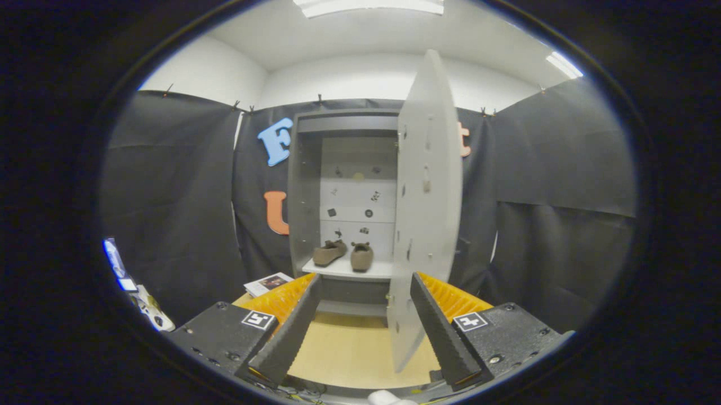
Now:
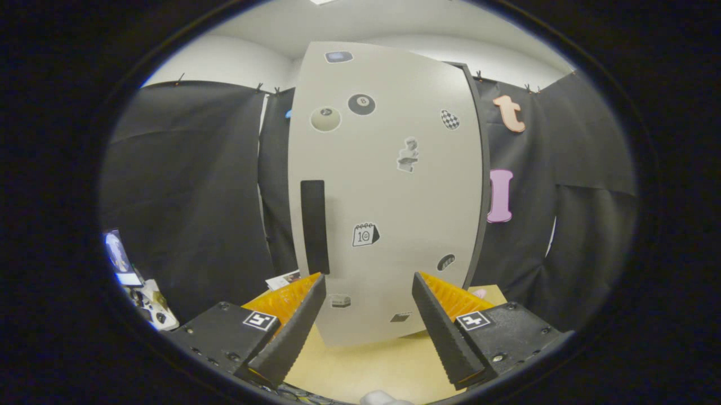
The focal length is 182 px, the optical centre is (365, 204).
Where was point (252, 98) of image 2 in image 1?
[229, 115]
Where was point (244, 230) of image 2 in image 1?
[221, 240]
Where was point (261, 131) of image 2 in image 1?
[235, 150]
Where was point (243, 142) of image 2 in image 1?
[220, 159]
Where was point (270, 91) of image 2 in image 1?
[245, 109]
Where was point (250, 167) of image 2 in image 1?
[226, 184]
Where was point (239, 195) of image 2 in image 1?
[216, 208]
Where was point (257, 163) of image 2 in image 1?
[231, 180]
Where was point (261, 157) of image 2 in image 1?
[235, 174]
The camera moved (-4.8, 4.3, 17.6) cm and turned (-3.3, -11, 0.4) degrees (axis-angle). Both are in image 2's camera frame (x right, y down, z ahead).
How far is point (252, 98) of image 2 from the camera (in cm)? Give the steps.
Match in image 1: (229, 115)
Lens distortion: too large to triangulate
Depth by eye ≈ 83.4 cm
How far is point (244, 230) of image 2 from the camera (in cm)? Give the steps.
Match in image 1: (221, 240)
Lens distortion: too large to triangulate
Depth by eye ≈ 89.8 cm
